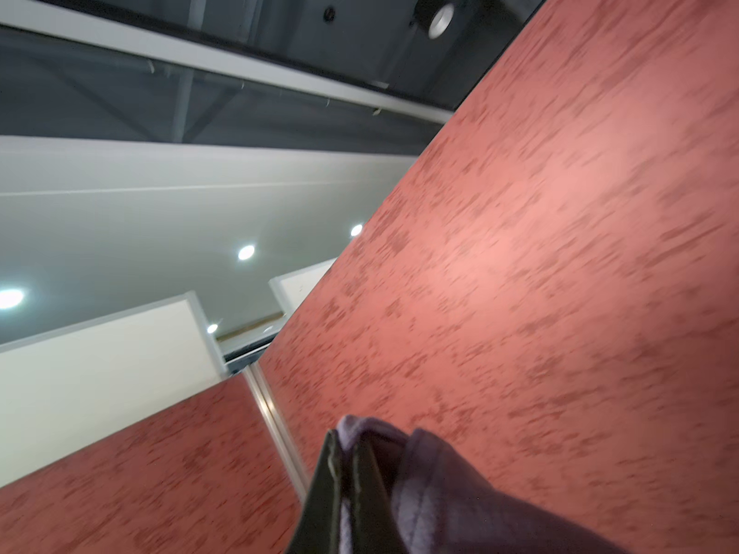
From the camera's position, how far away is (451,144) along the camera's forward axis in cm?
40.7

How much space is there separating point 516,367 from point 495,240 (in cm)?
15.1

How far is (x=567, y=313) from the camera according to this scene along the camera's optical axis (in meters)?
0.365

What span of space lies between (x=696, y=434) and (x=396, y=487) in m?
0.371

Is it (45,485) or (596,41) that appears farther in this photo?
(45,485)

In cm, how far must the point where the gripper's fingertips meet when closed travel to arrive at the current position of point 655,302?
35.4

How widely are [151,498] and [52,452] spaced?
0.790ft

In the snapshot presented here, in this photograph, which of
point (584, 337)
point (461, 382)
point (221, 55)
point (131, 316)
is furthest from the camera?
point (221, 55)

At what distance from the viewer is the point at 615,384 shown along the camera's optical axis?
35.0cm

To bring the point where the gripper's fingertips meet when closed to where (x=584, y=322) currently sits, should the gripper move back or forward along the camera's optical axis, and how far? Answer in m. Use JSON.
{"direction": "forward", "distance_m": 0.261}

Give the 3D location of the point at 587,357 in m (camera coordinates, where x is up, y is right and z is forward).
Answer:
(-0.081, 0.232, 0.361)

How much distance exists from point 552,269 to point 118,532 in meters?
0.860

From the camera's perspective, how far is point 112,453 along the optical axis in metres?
0.610

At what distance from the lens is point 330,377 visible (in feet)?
2.135

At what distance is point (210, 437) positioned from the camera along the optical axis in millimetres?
708

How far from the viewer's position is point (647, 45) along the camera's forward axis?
0.947 ft

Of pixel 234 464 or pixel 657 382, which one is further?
pixel 234 464

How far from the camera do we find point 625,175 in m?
0.313

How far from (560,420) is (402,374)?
0.717ft

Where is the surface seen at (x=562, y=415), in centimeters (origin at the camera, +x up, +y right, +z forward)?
(-15.0, 22.2, 38.8)

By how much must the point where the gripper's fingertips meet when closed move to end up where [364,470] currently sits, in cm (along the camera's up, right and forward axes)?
(0.6, 0.7, -2.0)

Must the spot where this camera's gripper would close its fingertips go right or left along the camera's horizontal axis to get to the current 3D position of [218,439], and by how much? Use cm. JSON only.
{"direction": "left", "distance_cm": 35.4}

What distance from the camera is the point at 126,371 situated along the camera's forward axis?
0.721 metres

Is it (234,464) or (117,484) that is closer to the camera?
(117,484)

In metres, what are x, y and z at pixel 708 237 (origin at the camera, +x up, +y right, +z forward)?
(0.031, 0.283, 0.290)

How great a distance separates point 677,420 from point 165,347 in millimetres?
949

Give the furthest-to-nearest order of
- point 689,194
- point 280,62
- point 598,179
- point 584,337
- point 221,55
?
point 280,62 → point 221,55 → point 584,337 → point 598,179 → point 689,194
